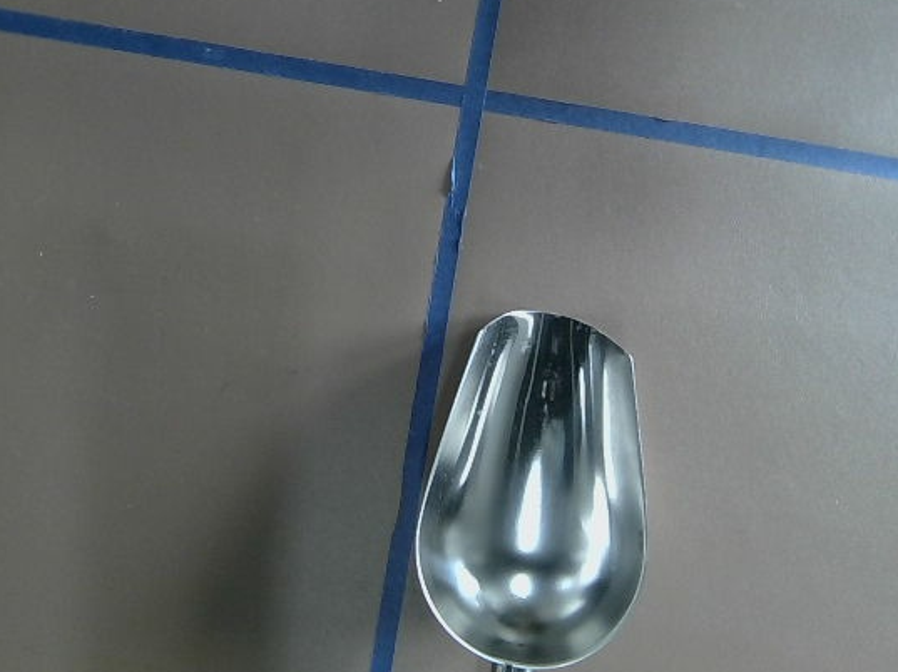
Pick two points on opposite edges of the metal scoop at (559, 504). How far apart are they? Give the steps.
Physical size: about 10.1 cm
Opposite edges: (422, 504), (644, 504)
Size in pixels = 644 - 422 = 222 px
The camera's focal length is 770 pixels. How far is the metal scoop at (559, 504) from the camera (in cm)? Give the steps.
Depth = focal length * physical size / size in pixels = 770 * 10.1 / 222 = 35.0 cm
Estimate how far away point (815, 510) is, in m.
0.368
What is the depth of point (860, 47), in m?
0.362
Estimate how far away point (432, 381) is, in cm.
36.0
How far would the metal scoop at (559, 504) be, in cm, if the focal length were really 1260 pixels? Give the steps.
Depth = focal length * physical size / size in pixels = 1260 * 10.1 / 222 = 57.3 cm
